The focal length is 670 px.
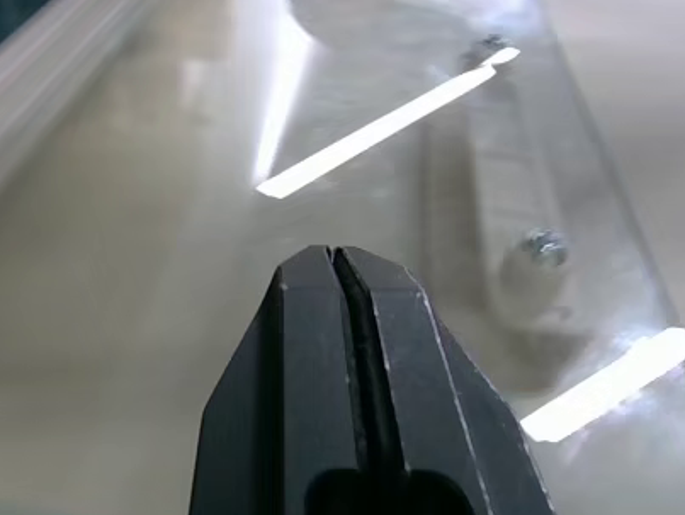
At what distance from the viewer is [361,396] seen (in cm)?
6.7

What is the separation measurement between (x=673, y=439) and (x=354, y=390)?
0.408ft

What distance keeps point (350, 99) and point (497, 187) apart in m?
0.07

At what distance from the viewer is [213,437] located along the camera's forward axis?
0.210ft

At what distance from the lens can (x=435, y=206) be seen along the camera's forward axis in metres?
0.21

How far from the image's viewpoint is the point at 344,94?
9.90 inches

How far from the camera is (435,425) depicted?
6.3 cm

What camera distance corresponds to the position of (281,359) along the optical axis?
6.7cm

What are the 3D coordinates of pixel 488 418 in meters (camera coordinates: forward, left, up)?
(0.066, -0.014, -0.015)

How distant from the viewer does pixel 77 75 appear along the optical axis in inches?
8.57

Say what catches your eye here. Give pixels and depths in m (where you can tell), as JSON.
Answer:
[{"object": "glass", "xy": [332, 218]}, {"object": "bar handle", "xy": [490, 226], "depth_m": 0.203}]

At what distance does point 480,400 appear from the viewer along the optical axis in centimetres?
6.7

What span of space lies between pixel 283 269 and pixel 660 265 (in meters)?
0.16

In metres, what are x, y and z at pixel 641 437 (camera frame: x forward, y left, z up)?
(0.161, -0.068, -0.041)
